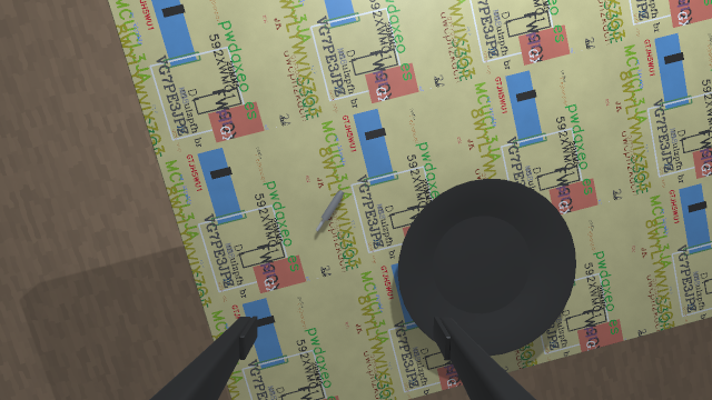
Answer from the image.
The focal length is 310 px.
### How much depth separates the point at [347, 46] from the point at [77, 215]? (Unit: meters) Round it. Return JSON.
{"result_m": 0.92}

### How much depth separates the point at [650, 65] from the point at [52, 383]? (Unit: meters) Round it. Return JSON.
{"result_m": 0.95}

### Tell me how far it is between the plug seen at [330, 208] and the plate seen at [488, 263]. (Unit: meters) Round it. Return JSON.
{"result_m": 0.22}

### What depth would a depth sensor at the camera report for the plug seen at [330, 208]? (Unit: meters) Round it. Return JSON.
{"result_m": 0.38}

